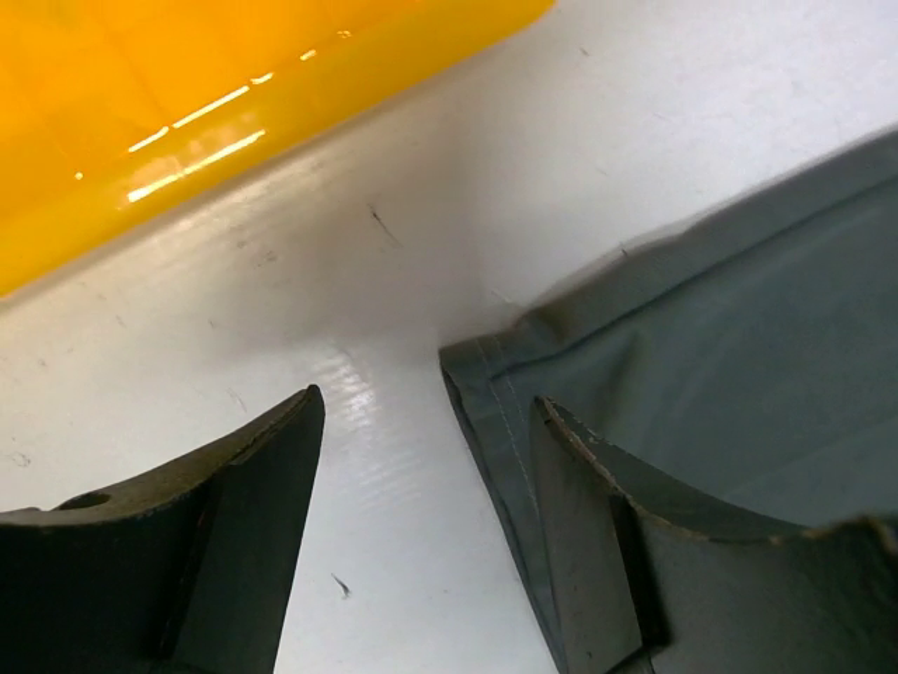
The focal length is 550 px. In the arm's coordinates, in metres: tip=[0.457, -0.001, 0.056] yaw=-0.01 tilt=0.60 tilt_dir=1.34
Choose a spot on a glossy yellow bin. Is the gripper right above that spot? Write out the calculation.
Glossy yellow bin: pixel (142, 101)
Where the gripper would land: (412, 355)
Offset right in the image ~ -0.075 m
Offset up in the image ~ 0.078 m
Image right, in the arm's axes = (cos(yaw), sin(yaw)) = (cos(-0.01), sin(-0.01)) = (1.000, -0.010)
Image up, in the arm's axes = (-sin(yaw), cos(yaw)) = (0.010, 1.000)
Move = offset right * image right + offset up * image up = -0.075 * (1.000, -0.010) + 0.078 * (0.010, 1.000) = (-0.074, 0.079) m
New position = tip + move = (0.457, -0.001) + (-0.074, 0.079) = (0.383, 0.078) m
Distance to move = sqrt((-0.074)**2 + 0.079**2) = 0.108 m
Lined up (within 0.02 m)? 0.108 >= 0.02, so no
